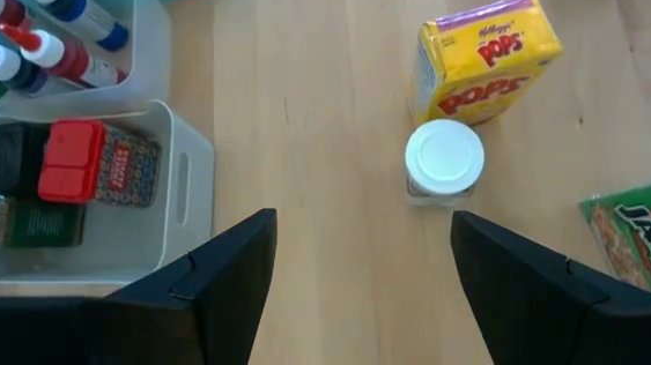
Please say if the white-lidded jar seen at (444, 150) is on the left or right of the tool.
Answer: Right, no doubt.
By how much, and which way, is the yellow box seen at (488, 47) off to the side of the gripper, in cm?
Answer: 7.8 cm right, more or less.
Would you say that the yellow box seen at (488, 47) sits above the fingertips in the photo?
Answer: Yes.
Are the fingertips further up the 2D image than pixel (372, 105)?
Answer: No.
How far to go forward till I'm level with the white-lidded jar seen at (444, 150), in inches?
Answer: 4.3 in along the approach axis.
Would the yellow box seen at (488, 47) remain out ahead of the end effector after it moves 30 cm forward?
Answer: no
